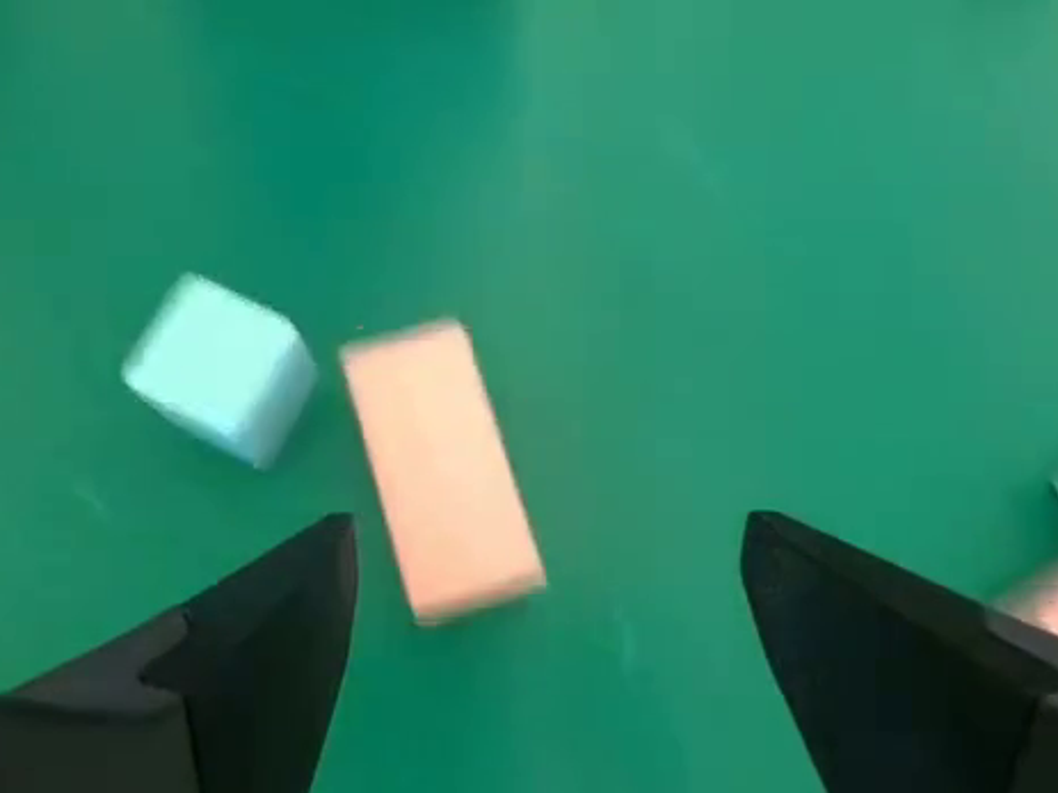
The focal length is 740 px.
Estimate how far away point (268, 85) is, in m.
0.227
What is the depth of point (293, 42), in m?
0.232
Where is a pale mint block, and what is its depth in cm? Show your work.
Position in the image: (222, 366)
Edge pixels: (150, 326), (300, 409)
Apparent size = √((300 - 150)² + (409 - 326)²) = 171 px
Real size ≈ 4.0 cm
Distance = focal length · real size / apparent size = 740 · 4.0 / 171 = 17.3 cm
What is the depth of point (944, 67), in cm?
24.6
